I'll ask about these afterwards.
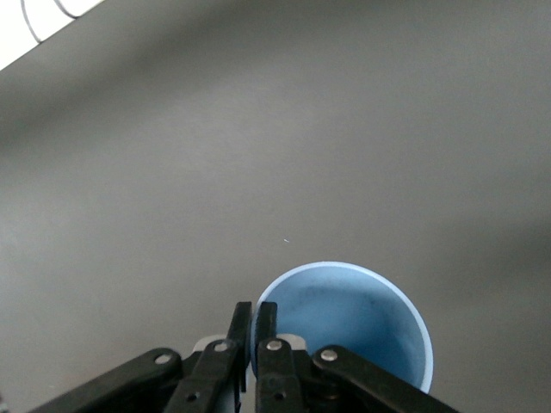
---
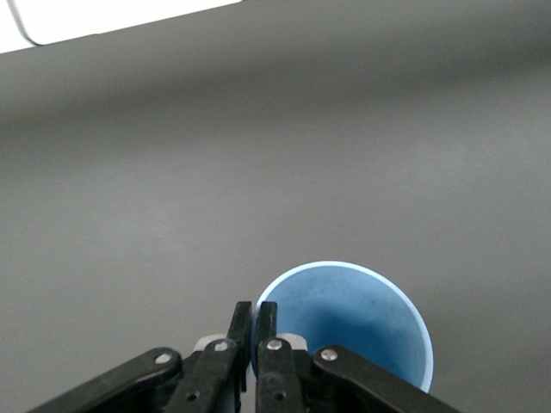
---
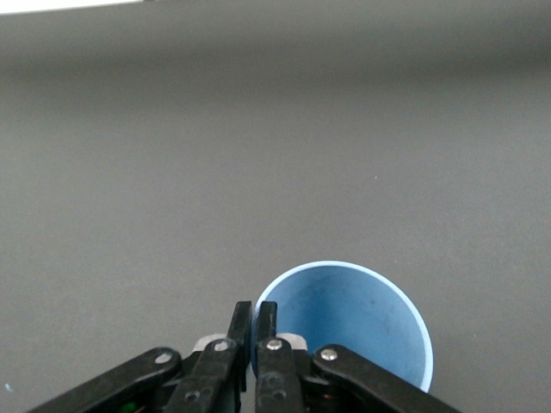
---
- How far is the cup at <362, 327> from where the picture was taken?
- Around 0.180 m.
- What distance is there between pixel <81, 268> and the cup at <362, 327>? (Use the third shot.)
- Approximately 0.259 m.
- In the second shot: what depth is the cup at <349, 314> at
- It's roughly 0.182 m from the lens.
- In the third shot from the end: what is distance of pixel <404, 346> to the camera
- Depth: 0.156 m.
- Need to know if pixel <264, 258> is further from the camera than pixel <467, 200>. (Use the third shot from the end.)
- Yes.
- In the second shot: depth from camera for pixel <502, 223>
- Estimated at 0.434 m.
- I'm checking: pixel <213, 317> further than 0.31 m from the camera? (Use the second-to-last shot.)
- Yes.
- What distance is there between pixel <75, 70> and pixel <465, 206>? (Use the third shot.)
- Straight line: 0.470 m.
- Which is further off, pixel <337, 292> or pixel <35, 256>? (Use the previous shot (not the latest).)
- Pixel <35, 256> is further away.
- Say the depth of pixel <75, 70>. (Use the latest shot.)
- Looks like 0.406 m.
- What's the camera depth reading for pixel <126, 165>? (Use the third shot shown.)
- 0.349 m.
